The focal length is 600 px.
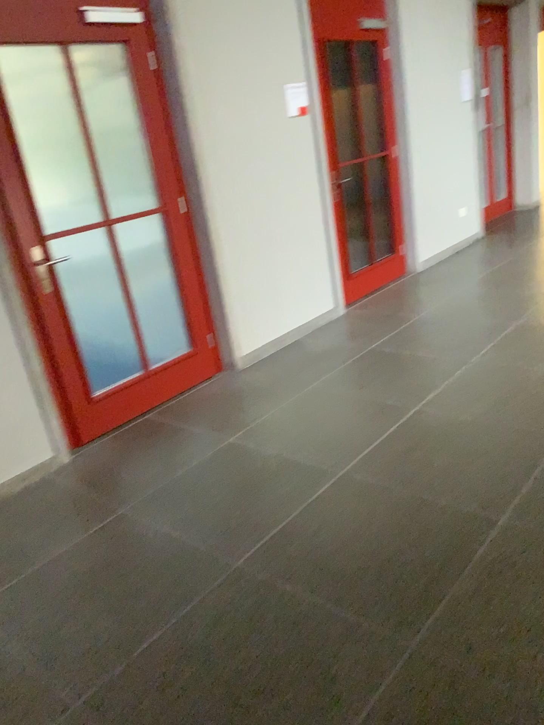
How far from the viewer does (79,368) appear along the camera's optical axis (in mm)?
3188

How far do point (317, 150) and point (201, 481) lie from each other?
281cm

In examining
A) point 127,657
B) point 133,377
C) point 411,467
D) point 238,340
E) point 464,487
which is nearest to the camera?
point 127,657

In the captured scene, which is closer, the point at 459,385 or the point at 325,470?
the point at 325,470

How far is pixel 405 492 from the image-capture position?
7.96 ft

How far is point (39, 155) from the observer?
2.92m

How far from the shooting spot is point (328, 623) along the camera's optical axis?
1841 millimetres

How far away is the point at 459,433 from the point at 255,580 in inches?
48.9

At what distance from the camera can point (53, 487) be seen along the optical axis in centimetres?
289

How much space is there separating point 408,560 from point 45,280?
2126mm

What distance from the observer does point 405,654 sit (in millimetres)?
1688

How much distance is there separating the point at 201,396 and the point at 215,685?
6.98 ft

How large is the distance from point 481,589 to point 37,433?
7.11ft

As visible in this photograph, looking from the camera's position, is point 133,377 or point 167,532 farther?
point 133,377

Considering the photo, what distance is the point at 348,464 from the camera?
2697mm

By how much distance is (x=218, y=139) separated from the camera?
3.72 metres

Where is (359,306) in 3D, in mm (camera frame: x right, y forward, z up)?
(727, 4902, 398)

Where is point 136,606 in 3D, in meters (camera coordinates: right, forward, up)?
(-0.46, 2.04, -0.85)

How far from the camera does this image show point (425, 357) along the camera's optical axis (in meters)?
3.72

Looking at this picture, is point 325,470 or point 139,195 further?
point 139,195

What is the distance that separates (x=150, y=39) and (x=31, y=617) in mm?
2846

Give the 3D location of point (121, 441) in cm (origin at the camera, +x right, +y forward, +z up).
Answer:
(-81, 328, -48)

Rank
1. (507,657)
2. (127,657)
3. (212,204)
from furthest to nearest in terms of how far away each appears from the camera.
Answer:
(212,204) > (127,657) > (507,657)
